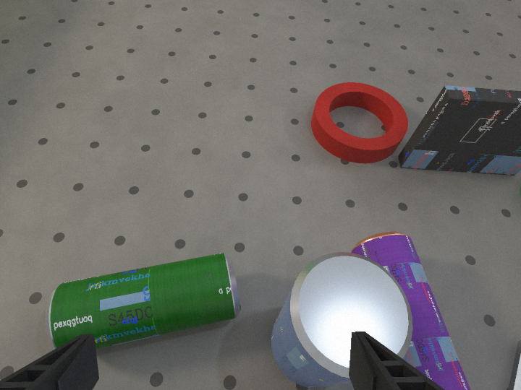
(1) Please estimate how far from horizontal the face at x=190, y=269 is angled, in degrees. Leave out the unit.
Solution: 24
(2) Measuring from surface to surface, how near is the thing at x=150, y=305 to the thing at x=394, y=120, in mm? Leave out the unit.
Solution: 179
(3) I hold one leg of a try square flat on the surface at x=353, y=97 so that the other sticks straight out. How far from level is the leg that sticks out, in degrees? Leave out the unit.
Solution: 0
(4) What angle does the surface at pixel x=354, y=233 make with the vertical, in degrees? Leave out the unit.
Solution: 90
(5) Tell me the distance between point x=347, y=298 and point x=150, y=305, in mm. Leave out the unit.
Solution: 141
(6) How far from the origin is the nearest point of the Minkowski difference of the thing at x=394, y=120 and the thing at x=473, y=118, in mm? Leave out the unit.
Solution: 7
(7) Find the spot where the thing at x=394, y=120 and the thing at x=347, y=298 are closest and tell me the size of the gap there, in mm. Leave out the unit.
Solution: 170
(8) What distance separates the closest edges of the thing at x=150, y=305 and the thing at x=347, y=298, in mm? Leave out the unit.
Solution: 29
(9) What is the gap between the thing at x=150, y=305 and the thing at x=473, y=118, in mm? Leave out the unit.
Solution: 225
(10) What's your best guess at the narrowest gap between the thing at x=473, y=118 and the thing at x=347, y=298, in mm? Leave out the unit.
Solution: 188
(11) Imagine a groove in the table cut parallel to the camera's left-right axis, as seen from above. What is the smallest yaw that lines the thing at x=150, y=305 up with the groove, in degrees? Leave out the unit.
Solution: 13
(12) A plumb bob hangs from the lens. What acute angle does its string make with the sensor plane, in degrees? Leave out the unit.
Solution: 58
